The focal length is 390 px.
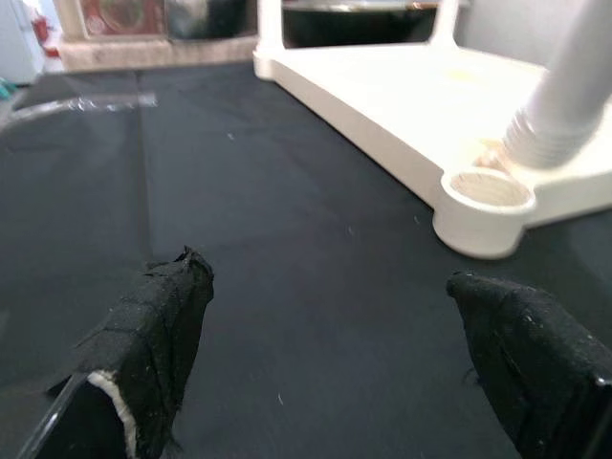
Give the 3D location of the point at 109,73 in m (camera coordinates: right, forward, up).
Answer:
(-0.346, 0.671, 0.275)

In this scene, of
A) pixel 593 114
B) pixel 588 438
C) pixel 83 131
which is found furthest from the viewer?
pixel 83 131

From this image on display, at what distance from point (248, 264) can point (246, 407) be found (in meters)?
0.099

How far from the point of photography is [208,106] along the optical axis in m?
0.516

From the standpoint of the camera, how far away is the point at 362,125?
0.383m

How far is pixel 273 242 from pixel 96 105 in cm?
39.8

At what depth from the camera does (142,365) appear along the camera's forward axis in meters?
0.064

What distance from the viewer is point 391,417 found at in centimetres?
16.6

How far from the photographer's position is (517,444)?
0.075 metres

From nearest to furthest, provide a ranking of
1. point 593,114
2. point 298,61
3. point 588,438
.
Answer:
1. point 588,438
2. point 593,114
3. point 298,61

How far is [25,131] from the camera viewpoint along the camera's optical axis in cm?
43.4

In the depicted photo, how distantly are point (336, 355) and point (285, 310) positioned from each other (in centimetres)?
4.0

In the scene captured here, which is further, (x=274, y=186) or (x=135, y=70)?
(x=135, y=70)

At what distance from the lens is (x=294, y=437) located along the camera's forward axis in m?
0.158

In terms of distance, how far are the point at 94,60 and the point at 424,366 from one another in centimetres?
103.6

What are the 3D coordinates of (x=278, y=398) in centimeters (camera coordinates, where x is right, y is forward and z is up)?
(-1.3, 17.3, -7.4)

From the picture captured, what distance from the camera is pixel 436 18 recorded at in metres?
0.738

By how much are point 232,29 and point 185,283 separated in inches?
43.87

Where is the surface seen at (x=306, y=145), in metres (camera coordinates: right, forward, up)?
(-0.003, 0.411, 0.090)

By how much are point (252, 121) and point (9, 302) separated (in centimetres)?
32.1

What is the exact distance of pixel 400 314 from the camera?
8.46 inches

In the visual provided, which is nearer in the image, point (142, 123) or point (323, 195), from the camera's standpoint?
point (323, 195)

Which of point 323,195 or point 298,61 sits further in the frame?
point 298,61
